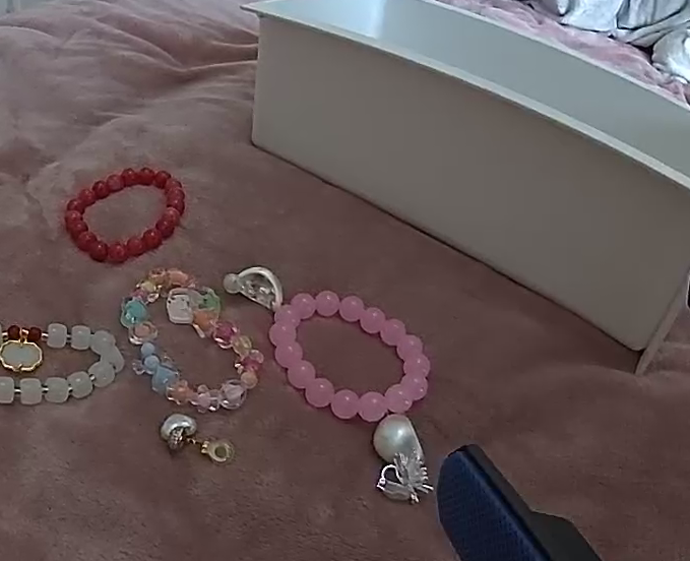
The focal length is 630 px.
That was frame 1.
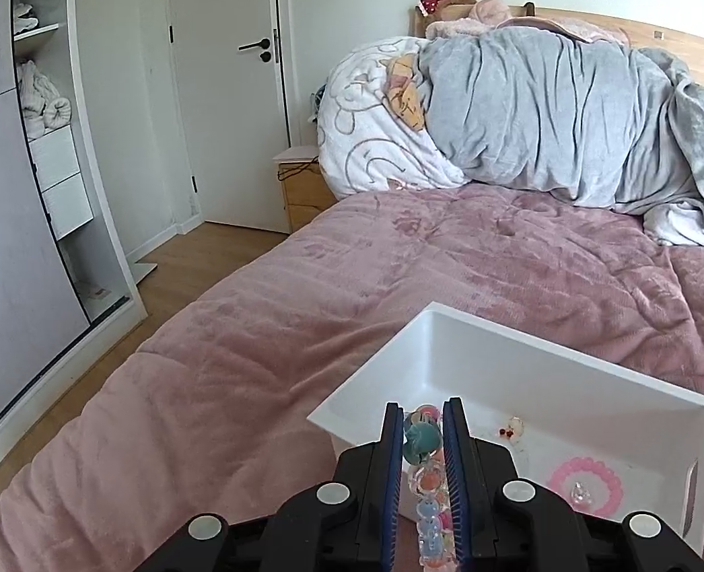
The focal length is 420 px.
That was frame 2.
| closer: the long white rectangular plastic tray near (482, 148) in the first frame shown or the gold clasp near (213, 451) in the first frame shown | the gold clasp |
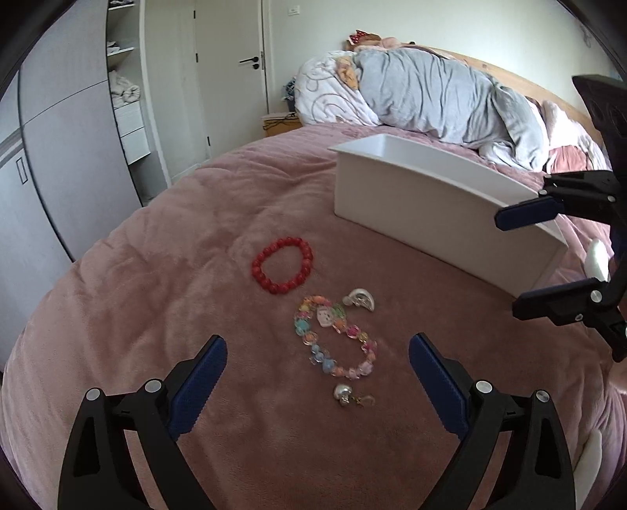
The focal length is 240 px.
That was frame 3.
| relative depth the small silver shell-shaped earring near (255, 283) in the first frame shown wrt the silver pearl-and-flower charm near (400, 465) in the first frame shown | 2.4 inches |
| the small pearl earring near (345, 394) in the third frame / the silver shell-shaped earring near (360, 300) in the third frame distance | 3.5 inches |
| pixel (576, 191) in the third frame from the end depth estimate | 11.5 inches |
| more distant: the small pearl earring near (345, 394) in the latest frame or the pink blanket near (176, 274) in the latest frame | the pink blanket |
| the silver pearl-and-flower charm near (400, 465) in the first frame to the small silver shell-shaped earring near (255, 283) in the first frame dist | 4.5 inches |
